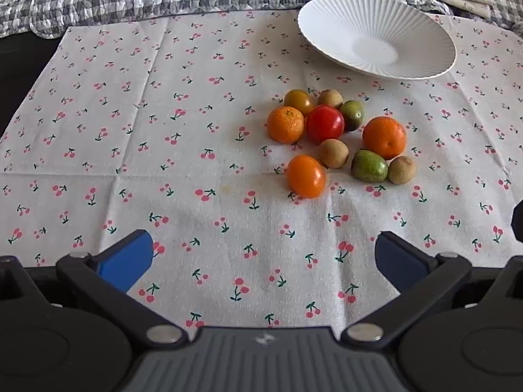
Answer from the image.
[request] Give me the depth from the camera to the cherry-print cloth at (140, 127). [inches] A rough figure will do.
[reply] Estimated at 14 inches.
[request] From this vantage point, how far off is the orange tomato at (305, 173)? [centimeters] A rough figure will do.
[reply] Around 29 centimeters.
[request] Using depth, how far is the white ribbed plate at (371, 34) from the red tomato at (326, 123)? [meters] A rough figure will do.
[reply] Around 0.22 meters.
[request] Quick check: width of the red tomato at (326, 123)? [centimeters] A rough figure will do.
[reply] That'd be about 4 centimeters.
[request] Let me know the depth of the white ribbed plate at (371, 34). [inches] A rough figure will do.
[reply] Depth: 18 inches.
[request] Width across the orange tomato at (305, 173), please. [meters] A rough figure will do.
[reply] Maybe 0.04 meters.
